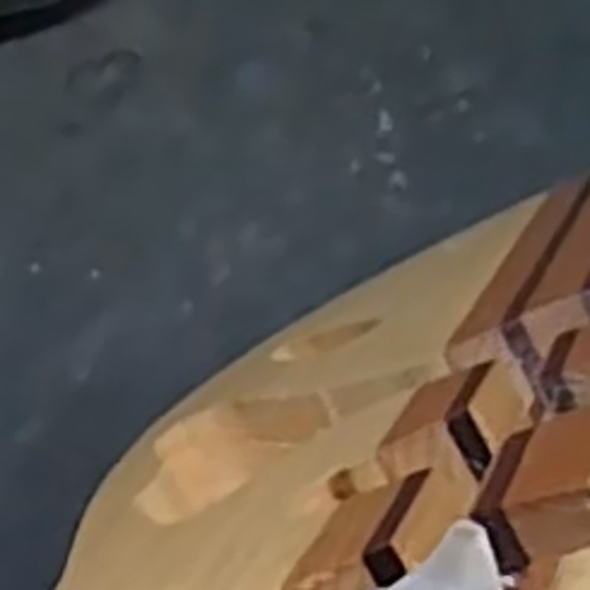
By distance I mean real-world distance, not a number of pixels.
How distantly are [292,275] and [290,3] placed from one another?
11.0 centimetres

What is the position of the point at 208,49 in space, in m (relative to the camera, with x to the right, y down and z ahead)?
(-0.034, -0.095, 0.551)

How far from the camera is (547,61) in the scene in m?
0.567

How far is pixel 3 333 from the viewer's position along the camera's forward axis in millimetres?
516

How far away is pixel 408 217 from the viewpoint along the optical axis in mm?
541

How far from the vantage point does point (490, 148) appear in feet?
1.817

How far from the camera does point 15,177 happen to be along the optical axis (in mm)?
533

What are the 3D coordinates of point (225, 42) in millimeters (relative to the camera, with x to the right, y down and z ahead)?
(-28, -98, 553)

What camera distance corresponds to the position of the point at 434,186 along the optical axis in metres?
0.546

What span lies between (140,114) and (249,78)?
4.5 cm

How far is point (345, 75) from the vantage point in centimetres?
55.3

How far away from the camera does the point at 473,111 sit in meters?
0.558

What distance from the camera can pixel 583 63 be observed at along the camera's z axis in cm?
56.9

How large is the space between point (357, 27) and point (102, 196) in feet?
0.394

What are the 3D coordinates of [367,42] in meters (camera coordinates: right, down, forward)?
(0.027, -0.098, 0.557)

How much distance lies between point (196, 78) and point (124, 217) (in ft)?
0.207
